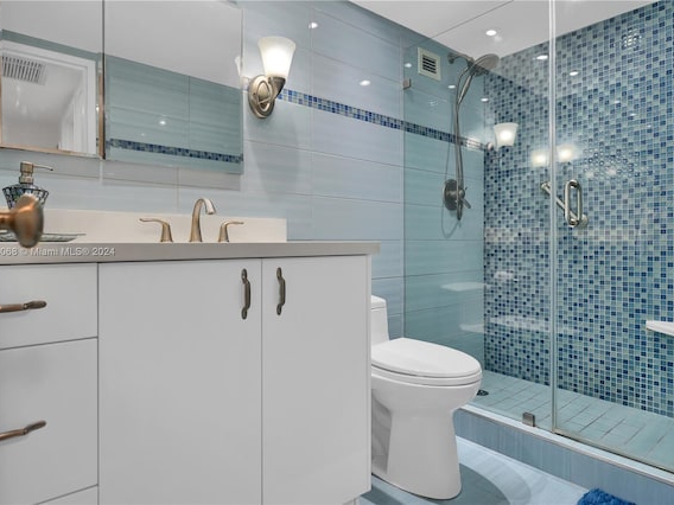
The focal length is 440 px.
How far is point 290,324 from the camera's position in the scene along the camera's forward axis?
1.22m

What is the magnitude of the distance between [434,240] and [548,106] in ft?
2.84

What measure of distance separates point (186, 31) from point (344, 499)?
1.75 metres

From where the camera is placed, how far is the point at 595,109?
1990mm

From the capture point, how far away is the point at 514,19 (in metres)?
2.15

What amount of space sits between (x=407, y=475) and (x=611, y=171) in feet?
5.10

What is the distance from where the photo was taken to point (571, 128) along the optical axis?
80.3 inches

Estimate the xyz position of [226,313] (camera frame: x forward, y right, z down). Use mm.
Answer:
(1104, -275, 152)

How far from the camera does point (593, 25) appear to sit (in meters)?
2.01

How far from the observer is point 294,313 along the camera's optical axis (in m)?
1.23

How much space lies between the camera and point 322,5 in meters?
2.15

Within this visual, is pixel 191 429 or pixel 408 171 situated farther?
pixel 408 171

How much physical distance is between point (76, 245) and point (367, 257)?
31.9 inches

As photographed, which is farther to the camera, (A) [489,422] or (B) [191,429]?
(A) [489,422]

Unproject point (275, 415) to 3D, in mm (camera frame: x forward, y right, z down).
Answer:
(1186, -163, 437)

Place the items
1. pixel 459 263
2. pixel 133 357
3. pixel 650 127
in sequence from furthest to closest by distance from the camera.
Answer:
pixel 459 263 → pixel 650 127 → pixel 133 357

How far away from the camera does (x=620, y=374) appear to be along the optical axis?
199cm

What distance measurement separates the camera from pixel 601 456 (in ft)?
5.56

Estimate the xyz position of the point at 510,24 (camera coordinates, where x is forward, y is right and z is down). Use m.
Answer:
(2.17, 0.86, -1.13)

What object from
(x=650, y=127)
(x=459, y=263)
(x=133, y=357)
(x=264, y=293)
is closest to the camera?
(x=133, y=357)

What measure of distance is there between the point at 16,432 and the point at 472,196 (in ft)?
7.13

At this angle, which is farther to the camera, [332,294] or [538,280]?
[538,280]

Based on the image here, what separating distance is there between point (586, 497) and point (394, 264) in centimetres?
132
